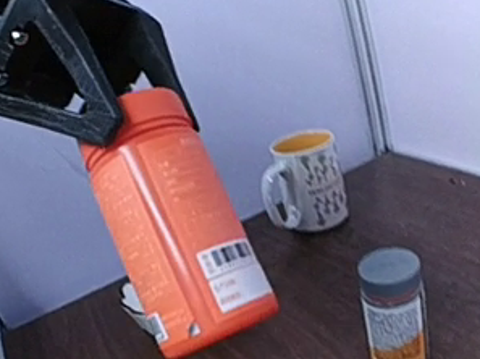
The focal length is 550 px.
To switch this shot from landscape to portrait, suppose you rotate it a quarter turn to the right, clockwise. Would the small orange bottle located at (199, 280) then sit above or below the cream mug?
Options: below | above
above
If a laser dot intended for the cream mug fell on the small orange bottle located at (199, 280), would the dot be off to the left or right of where it should be?
Options: right | left
left
